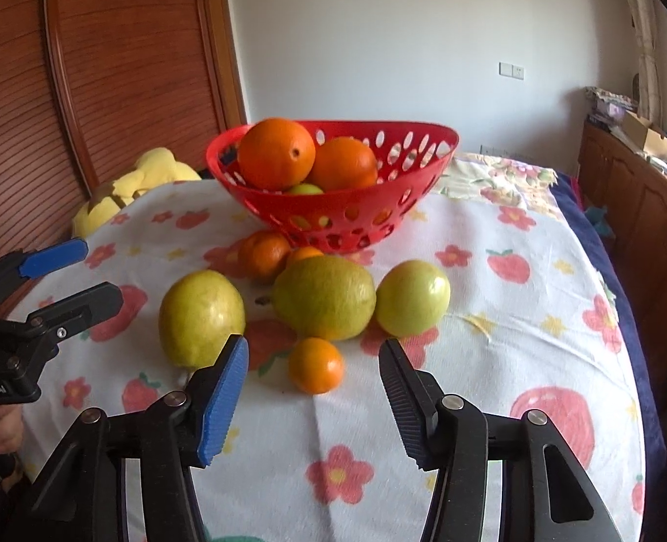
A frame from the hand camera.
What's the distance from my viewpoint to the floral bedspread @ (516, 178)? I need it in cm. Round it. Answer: roughly 101 centimeters
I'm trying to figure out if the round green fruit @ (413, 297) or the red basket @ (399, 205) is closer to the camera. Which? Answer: the round green fruit
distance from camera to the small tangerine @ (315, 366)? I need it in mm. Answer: roughly 164 millimeters
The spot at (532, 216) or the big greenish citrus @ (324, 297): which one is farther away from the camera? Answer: the spot at (532, 216)
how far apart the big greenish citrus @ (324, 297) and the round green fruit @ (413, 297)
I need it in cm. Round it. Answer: roughly 6 centimeters
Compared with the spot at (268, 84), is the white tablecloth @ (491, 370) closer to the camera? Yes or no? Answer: yes
